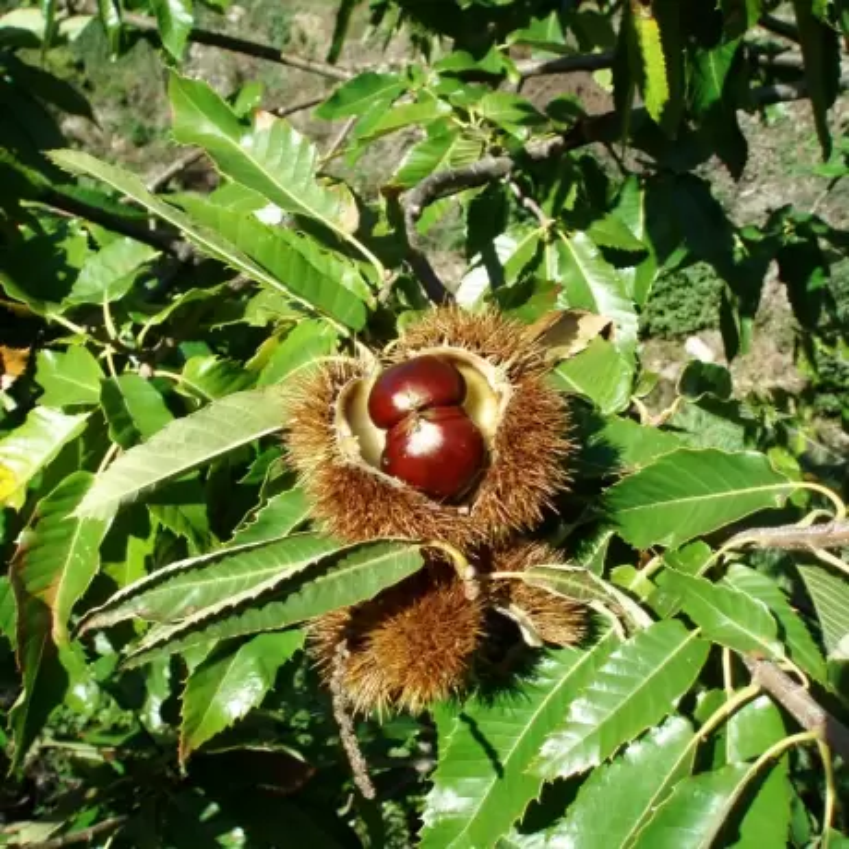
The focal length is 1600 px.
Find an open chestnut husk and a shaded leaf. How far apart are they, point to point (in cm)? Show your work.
Open chestnut husk: pixel (486, 403), depth ≈ 48.0 cm
Shaded leaf: pixel (194, 231), depth ≈ 50.0 cm
Gap in the image plane ≈ 10.5 cm
Depth gap = 50.0 - 48.0 = 2.0 cm
Total distance = sqrt(gap in the image plane^2 + depth gap^2) = sqrt(10.5^2 + 2.0^2) = 10.7 cm
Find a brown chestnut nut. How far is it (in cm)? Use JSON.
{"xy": [436, 451], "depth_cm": 45.8}
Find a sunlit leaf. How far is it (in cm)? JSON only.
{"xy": [294, 600], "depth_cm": 43.6}
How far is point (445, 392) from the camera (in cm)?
46.2
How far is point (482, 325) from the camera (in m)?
0.485
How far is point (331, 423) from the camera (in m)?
0.476
